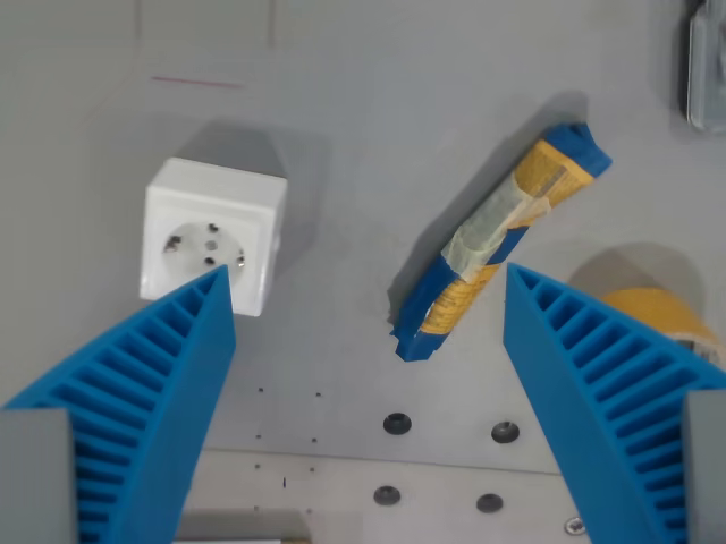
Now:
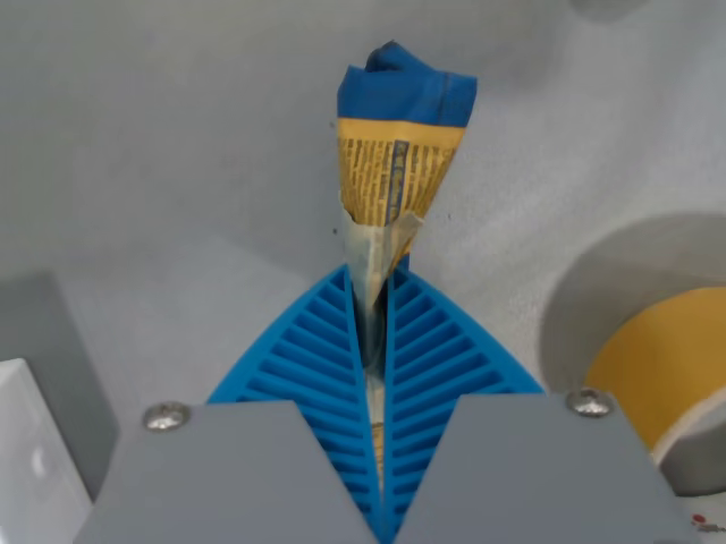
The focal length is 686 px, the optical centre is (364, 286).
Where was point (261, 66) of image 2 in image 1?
[497, 89]
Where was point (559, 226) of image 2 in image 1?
[595, 232]
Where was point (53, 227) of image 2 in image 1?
[342, 121]
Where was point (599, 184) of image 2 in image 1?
[624, 219]
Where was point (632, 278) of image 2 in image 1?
[615, 273]
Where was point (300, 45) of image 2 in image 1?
[522, 88]
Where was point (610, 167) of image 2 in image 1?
[633, 213]
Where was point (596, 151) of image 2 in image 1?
[631, 202]
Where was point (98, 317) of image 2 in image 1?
[335, 179]
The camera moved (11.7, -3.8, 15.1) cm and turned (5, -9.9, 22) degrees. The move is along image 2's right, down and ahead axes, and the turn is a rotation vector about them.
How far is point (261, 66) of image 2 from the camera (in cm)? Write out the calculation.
Match in image 1: (497, 89)
Lens distortion: small
With the camera's turn undone = (497, 89) rotated by (-5, 9.9, -22) degrees = (542, 86)
Parallax in x = 542 - 261 = 281 px
Pixels from centre = 542 - 364 = 178 px
Depth = (focal length * move right - pixels from centre * move ahead) / parallax = (686 * 11.7 - 178 * 15.1) / 281 = (8026.2 - 2687.8) / 281 = 5338.4 / 281 = 19.0 cm
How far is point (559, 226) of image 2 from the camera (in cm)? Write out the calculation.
Match in image 1: (595, 232)
Lens distortion: small
With the camera's turn undone = (595, 232) rotated by (-5, 9.9, -22) degrees = (702, 178)
Parallax in x = 702 - 559 = 143 px
Pixels from centre = 702 - 364 = 338 px
Depth = (focal length * move right - pixels from centre * move ahead) / parallax = (686 * 11.7 - 338 * 15.1) / 143 = (8026.2 - 5103.8) / 143 = 2922.4 / 143 = 20.4 cm
